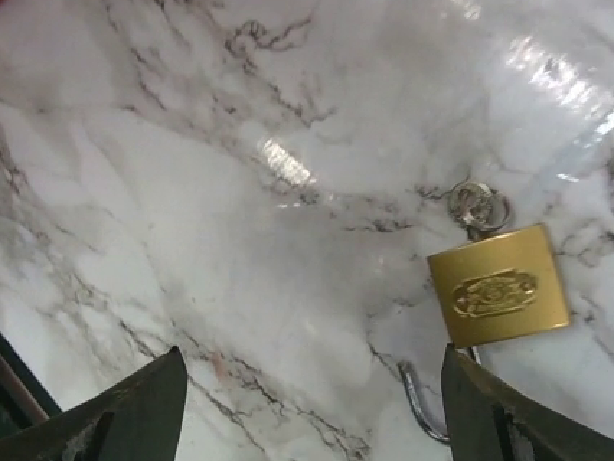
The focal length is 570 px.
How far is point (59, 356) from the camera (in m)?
0.274
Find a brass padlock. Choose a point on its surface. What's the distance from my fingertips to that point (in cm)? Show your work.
Where the fingertips would meet: pixel (312, 367), depth ≈ 14.9 cm
Brass padlock: pixel (496, 283), depth ≈ 17.4 cm
Ahead = object depth − fingertip depth = 17.4 − 14.9 = 2.5 cm
Right of the fingertips ≈ 5.5 cm
Down from the fingertips ≈ -2.3 cm
Total distance = √(ahead² + right² + down²) = √(2.5² + 5.5² + (-2.3)²) = 6.5 cm
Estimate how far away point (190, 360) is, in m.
0.239
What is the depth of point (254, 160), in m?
0.211
